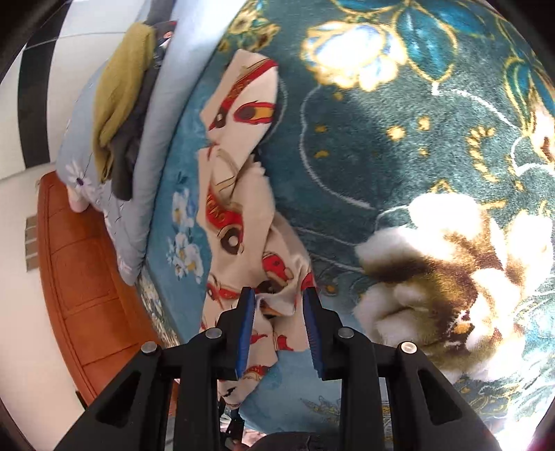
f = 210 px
Question: Could you check if the point at (169, 326) is closer to the camera than 500 mm? Answer in JSON.
Answer: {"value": false}

Question: What's the depth of the point at (423, 124) in this frame in mm? Answer in JSON.
Answer: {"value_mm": 89}

Question: What depth does the camera see the point at (350, 239) at in mm? Answer in JSON.
Answer: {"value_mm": 144}

Question: Which lies at the greater depth: the point at (277, 146) or the point at (209, 115)? Answer in JSON.
Answer: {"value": "point at (209, 115)"}

Question: Depth-wise, the point at (317, 311) or the point at (205, 395): which comes first? Answer in JSON.
Answer: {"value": "point at (205, 395)"}

Question: Between the point at (317, 311) and the point at (209, 115), what's the distance in mm? Answer in JSON.
Answer: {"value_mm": 229}

Question: What's the distance between the point at (205, 395) and the point at (350, 239) in mm? Answer in JSON.
Answer: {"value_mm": 129}

